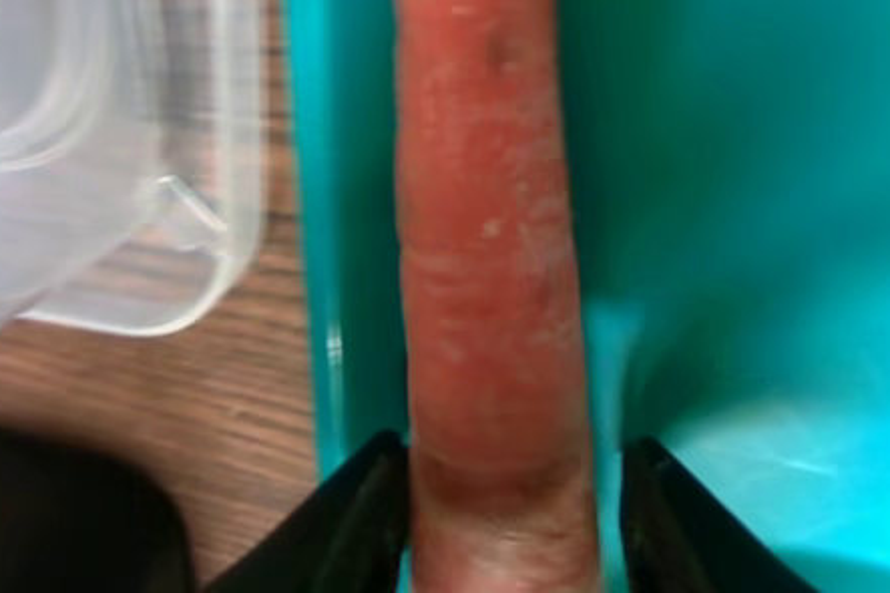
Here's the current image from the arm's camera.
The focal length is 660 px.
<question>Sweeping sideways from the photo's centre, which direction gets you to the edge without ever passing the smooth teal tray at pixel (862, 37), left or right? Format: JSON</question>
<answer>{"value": "left"}</answer>
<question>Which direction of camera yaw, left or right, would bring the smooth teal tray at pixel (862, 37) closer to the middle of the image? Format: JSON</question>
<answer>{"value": "right"}</answer>
